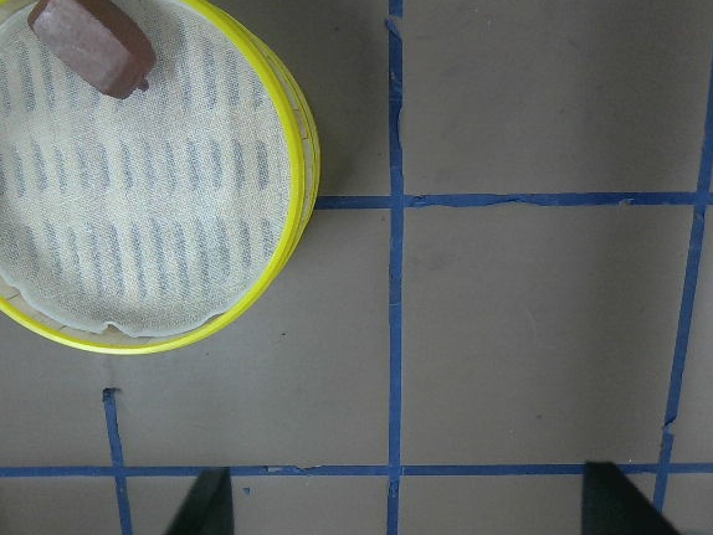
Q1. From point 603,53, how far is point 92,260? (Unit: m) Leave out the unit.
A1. 0.378

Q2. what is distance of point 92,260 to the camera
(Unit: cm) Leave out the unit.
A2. 36.5

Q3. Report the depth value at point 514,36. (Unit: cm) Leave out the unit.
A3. 41.3

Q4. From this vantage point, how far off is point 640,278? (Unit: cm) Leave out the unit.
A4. 45.5

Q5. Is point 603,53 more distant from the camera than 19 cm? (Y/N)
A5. Y

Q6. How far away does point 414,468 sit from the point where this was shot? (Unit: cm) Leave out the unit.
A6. 50.1

